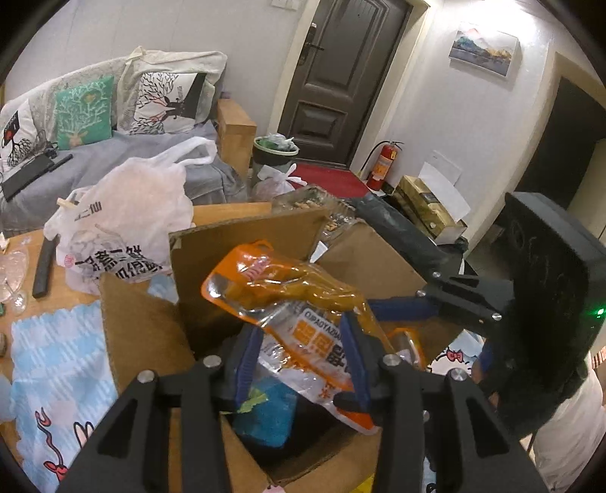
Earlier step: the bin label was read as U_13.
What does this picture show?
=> A gripper holds an orange and clear plastic package over an open cardboard box in a living room.
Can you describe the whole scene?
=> In the foreground, black gripper fingers with blue tips hold a shiny orange package above an open cardboard box, with a white plastic bag nearby on a wooden table. Behind them is a sofa with a grey cover and several cushions. A dark door, a red fire extinguisher and a picture on a pale wall are further back.
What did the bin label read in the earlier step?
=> The bin label read U_13.
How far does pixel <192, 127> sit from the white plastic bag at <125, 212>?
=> 114.0 cm.
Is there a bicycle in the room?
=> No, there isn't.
